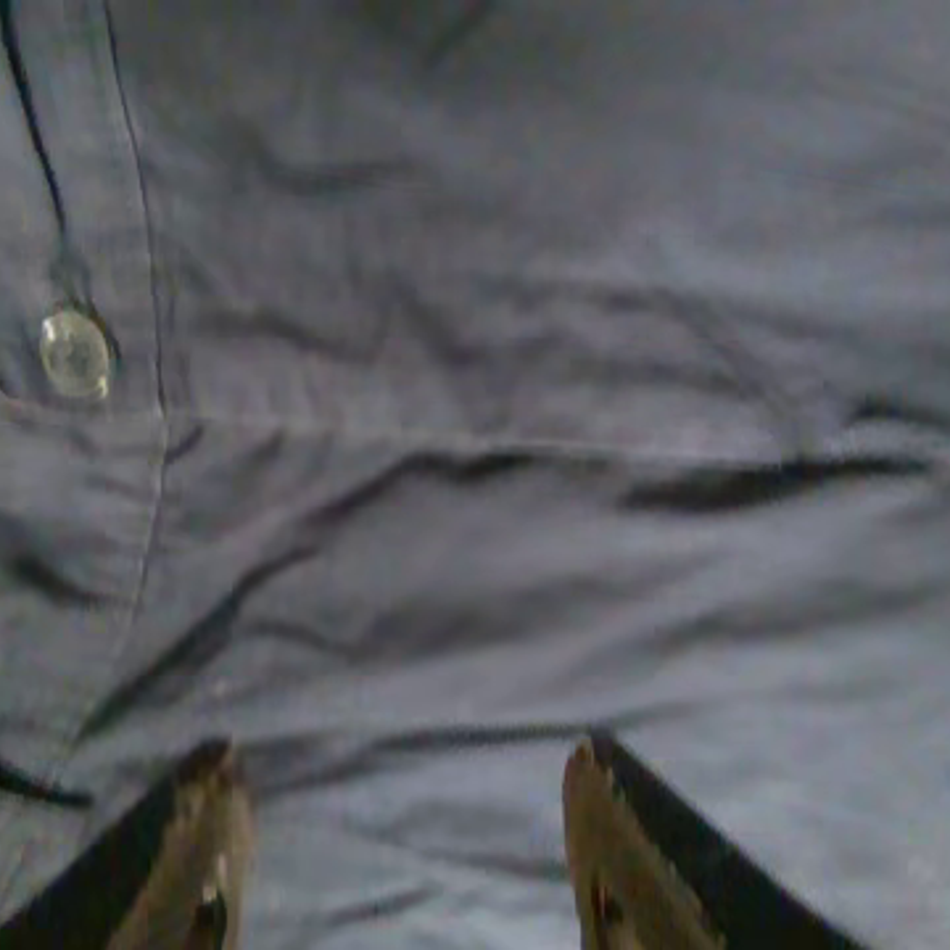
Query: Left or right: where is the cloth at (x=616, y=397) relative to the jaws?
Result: right
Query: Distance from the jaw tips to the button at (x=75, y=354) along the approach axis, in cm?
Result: 11.0cm
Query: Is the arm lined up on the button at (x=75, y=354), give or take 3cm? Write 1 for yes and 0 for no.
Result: 0
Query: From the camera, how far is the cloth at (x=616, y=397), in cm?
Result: 20.2cm
